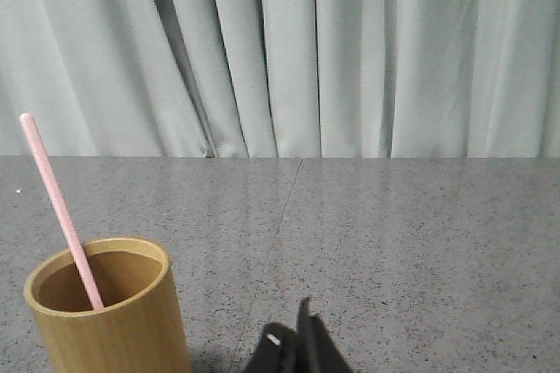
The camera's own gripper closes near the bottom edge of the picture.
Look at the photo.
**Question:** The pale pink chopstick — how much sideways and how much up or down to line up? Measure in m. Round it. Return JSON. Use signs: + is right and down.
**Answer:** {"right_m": -0.16, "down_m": -0.02}

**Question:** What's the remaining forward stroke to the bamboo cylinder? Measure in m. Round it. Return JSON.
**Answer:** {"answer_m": 0.13}

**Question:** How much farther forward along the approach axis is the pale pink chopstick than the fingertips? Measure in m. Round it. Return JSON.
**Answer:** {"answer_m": 0.21}

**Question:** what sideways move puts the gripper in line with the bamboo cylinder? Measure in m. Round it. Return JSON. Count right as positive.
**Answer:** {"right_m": -0.10}

